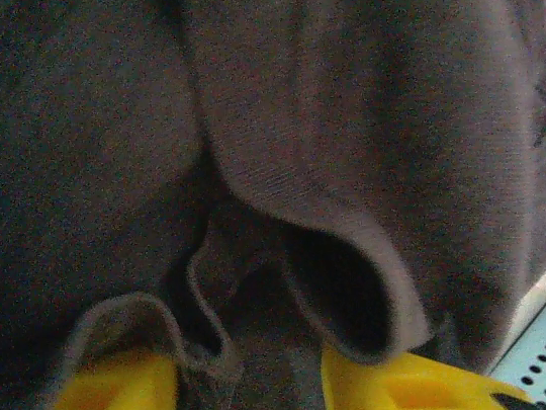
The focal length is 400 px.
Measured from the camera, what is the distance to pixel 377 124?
3.00 inches

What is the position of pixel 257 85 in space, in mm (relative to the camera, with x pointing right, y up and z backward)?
(-3, 20, -66)

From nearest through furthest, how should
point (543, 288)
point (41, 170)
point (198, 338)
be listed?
point (41, 170)
point (198, 338)
point (543, 288)

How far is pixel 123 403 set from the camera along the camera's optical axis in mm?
60

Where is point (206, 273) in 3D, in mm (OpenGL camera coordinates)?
(-13, -14, -79)

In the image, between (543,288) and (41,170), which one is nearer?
(41,170)

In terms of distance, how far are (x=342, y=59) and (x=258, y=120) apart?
19mm

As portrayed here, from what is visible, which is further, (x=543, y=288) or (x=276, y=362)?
(x=543, y=288)

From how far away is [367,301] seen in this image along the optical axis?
0.079 m

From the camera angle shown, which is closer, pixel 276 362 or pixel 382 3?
pixel 382 3

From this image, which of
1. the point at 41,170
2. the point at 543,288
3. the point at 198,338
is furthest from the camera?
the point at 543,288

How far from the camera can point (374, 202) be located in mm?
79

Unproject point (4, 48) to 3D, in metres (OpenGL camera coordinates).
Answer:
(-0.038, 0.022, -0.053)

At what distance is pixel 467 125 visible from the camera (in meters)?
0.073

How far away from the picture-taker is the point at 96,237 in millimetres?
64

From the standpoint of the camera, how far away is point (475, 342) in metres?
0.092

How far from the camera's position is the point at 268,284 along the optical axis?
8.7 centimetres

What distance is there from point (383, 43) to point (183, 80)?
0.036 metres

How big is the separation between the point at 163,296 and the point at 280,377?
0.039 meters

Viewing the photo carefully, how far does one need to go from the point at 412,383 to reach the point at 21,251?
2.73 inches

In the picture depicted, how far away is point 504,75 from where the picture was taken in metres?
0.072

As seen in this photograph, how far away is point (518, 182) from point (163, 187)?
66mm
